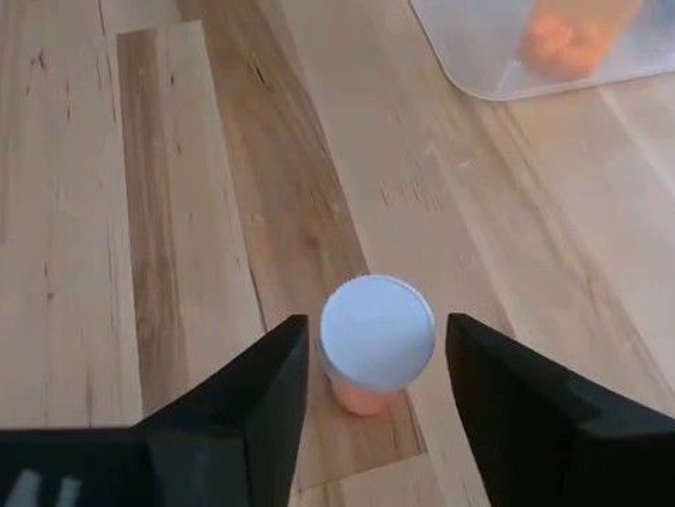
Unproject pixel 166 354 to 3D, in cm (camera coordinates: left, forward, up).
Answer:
(5.9, 15.8, -3.5)

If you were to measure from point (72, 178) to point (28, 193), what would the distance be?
0.02 metres

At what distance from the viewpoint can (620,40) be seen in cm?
22.6

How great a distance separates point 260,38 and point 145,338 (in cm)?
15.7

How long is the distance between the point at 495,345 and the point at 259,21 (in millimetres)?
215

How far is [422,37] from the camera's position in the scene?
0.23 meters

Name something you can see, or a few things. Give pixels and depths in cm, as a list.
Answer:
- white cap (376,335): 10.0 cm

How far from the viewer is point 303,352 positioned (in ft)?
0.30

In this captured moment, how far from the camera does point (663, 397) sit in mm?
150

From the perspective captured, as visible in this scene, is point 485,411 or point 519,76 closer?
point 485,411

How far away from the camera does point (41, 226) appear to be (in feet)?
0.59

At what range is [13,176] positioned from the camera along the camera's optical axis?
191 mm

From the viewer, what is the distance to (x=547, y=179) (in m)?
0.19

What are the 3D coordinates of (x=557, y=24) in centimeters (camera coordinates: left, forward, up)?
(-9.7, 19.8, 10.1)

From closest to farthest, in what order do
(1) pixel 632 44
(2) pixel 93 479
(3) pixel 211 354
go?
(2) pixel 93 479, (3) pixel 211 354, (1) pixel 632 44

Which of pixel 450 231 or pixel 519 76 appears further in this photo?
pixel 519 76

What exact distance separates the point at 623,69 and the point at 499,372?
0.21 metres

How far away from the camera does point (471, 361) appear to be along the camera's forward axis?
88 mm
